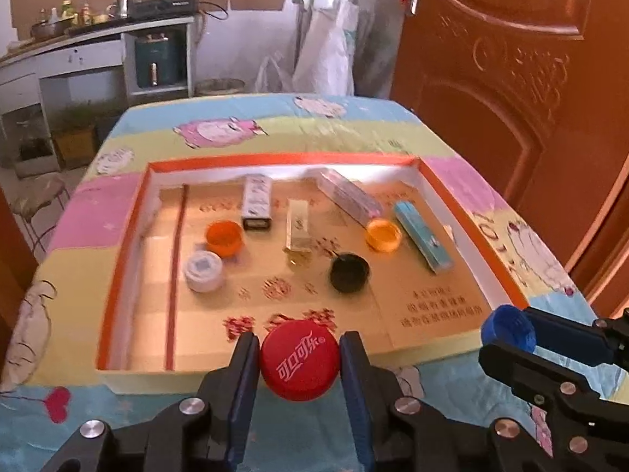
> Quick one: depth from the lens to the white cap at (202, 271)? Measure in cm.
23.2 centimetres
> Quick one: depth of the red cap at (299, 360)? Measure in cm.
11.3 centimetres
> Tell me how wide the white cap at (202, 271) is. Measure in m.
0.029 metres
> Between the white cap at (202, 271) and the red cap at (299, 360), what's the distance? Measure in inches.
5.5 inches
